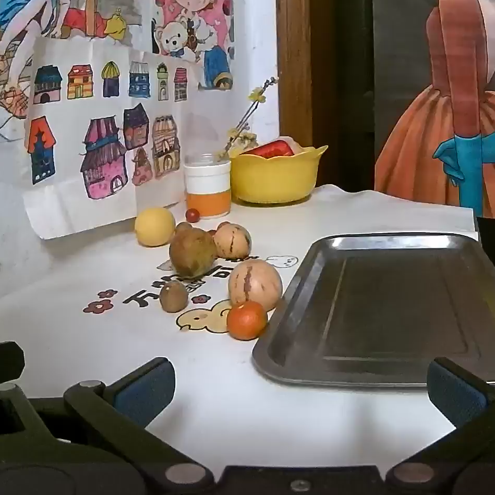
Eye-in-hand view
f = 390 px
If the image centre were the origin and the x-axis pointed left, would the metal tray at (367,309)'s x value be positive or negative? Answer in JSON. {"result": "negative"}
Which direction, left or right, would you tug the metal tray at (367,309) to get it farther from the middle of the image? Answer in JSON. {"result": "right"}
